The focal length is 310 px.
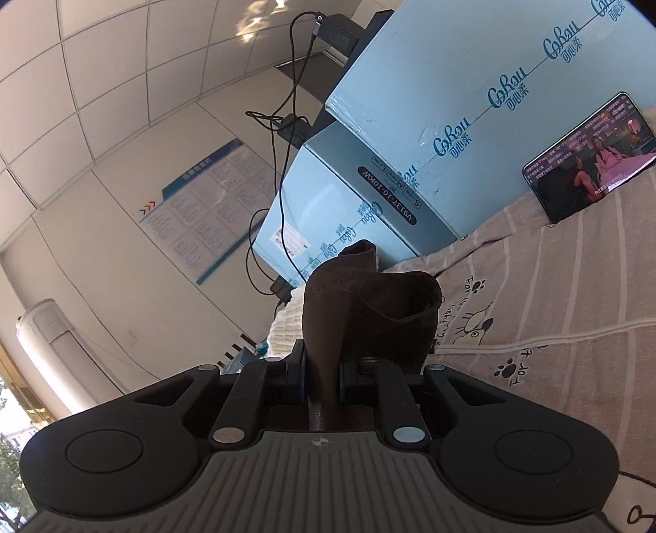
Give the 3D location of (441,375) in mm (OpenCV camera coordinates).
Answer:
(36, 30, 81)

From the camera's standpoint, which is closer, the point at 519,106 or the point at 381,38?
the point at 519,106

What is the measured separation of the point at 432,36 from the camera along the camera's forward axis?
22.0 cm

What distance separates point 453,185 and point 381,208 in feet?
0.418

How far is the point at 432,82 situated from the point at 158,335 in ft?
6.828

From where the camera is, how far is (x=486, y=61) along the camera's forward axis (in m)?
0.210

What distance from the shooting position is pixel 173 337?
73.98 inches

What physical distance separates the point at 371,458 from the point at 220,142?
2848 millimetres

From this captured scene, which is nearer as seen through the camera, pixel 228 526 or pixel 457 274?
pixel 228 526

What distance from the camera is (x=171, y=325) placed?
1902 mm

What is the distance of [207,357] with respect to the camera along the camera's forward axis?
6.313 ft

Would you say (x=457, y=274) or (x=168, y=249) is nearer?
(x=457, y=274)

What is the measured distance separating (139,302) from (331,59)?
393.4 centimetres

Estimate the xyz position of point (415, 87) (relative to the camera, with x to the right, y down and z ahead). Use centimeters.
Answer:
(10.3, -19.6, 26.9)

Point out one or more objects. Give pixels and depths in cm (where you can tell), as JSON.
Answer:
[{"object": "brown garment", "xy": [369, 312]}, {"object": "striped sheet", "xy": [554, 287], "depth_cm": 18.9}, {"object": "phone", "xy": [591, 160]}]

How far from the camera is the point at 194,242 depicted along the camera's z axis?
84.18 inches

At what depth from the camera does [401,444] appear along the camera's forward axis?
0.053 metres

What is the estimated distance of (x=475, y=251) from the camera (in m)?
0.309
